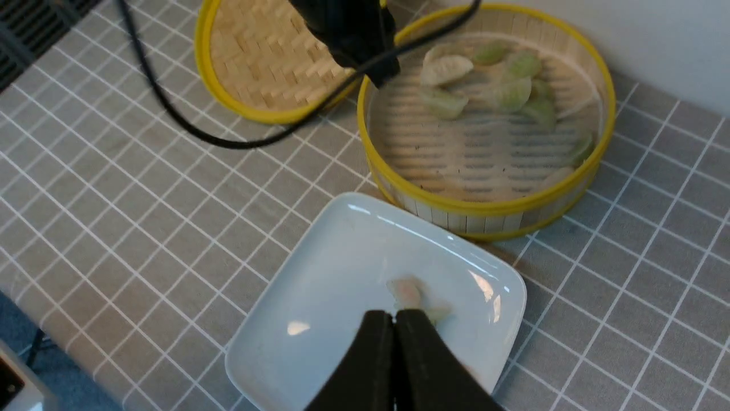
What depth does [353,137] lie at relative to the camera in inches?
25.10

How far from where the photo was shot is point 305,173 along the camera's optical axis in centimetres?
62.2

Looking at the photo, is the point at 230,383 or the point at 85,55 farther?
the point at 85,55

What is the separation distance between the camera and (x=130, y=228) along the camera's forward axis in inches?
24.35

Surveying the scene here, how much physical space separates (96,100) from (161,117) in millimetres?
113

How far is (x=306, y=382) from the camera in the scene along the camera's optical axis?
0.502 m

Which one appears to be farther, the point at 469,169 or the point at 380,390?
the point at 469,169

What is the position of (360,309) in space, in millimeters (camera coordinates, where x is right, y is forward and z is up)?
(-16, 529, -96)

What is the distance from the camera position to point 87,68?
2.513ft

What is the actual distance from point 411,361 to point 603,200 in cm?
51.5

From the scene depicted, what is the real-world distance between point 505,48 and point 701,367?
0.386m

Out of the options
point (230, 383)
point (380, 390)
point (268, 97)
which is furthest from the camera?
point (268, 97)

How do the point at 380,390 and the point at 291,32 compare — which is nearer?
the point at 380,390

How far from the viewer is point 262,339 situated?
0.526 metres

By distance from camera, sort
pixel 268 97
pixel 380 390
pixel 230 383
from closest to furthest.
pixel 380 390 → pixel 230 383 → pixel 268 97

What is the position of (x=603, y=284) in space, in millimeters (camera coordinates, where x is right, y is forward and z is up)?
(222, 507, -68)

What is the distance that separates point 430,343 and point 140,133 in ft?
2.253

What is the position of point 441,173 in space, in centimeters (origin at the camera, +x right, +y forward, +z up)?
(7.1, 56.2, 4.5)

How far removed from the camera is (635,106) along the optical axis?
0.596 meters

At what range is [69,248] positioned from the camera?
2.023ft

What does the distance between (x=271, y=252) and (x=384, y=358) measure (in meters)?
0.502

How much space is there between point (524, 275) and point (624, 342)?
10.6 centimetres

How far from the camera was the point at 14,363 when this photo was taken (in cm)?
54.2
